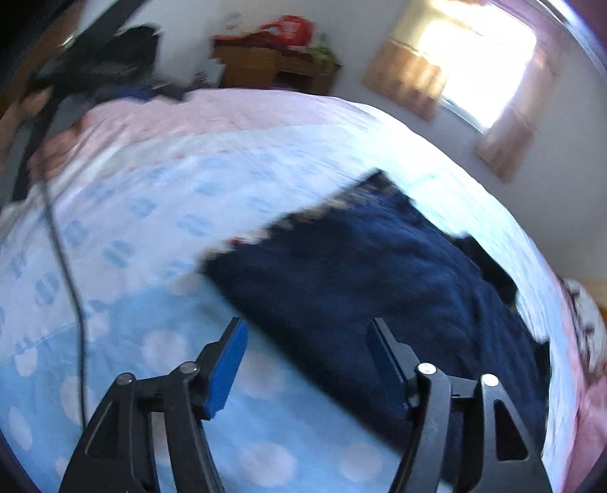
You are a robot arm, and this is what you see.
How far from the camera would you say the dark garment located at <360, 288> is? 6.6 in.
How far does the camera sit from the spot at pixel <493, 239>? 16.3 in.
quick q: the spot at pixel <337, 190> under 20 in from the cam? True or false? True.
